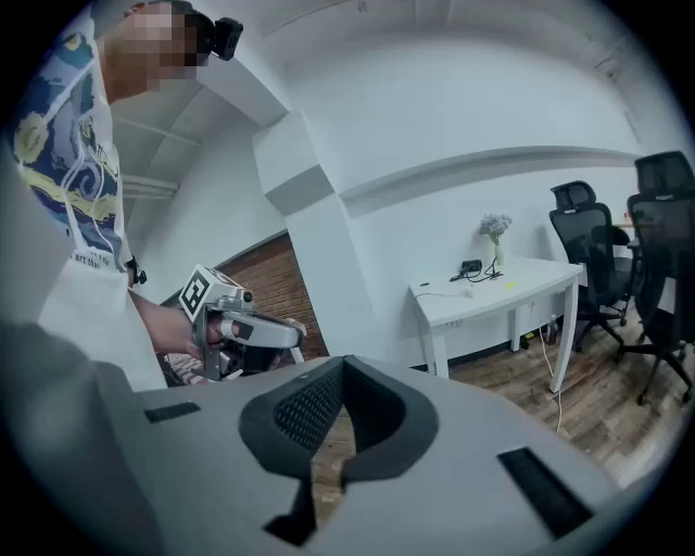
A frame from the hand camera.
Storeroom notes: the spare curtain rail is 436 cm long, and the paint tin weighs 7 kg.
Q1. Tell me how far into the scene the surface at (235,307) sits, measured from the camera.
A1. roughly 21.5 cm

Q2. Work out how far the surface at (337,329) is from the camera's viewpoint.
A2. roughly 110.4 cm

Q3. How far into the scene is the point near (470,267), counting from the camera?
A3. roughly 91.5 cm

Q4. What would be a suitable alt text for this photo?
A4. A fisheye view of a person in a patterned top working with a hand-held device in a white-walled office.

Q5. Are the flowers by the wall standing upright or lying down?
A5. Standing upright

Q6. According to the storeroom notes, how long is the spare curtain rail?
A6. The spare curtain rail is 436 cm long.

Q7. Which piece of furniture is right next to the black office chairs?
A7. A white table

